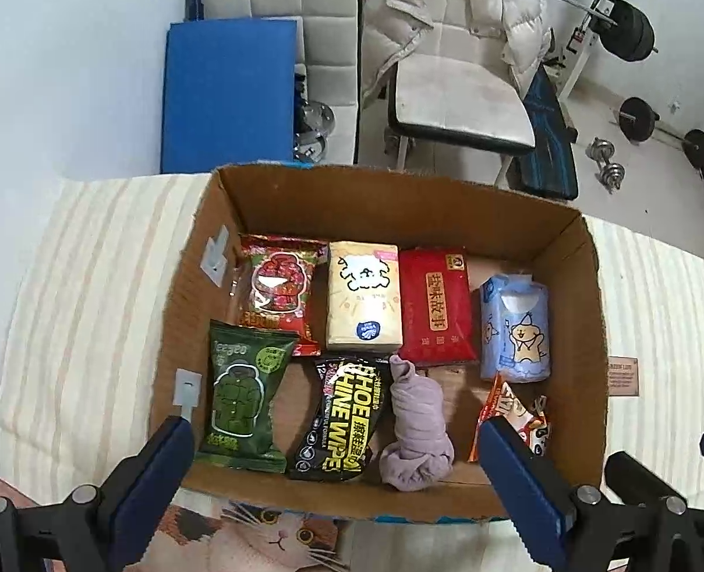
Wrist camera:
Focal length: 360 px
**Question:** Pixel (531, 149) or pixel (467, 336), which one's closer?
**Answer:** Looks like pixel (467, 336).

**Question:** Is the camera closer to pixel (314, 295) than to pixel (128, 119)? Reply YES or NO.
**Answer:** YES

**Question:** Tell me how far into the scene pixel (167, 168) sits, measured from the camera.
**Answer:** I'd say 664 mm.

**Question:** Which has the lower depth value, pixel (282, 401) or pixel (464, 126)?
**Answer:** Pixel (282, 401) is closer to the camera.

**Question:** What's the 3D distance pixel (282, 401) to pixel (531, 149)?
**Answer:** Around 933 mm.

